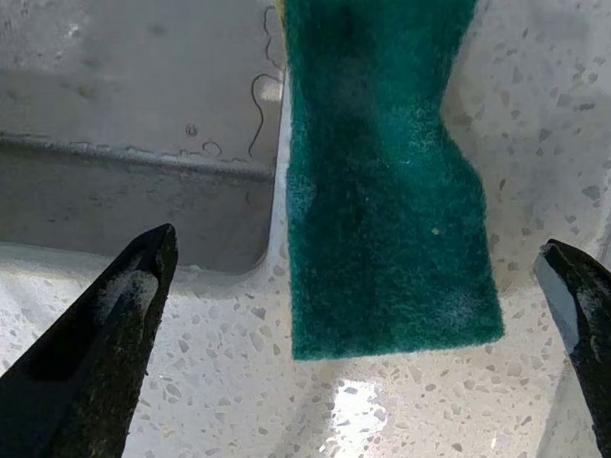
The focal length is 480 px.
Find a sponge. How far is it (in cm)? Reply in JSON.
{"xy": [385, 223], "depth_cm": 13.0}
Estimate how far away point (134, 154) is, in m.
0.338
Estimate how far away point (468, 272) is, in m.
0.131
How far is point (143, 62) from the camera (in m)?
0.331
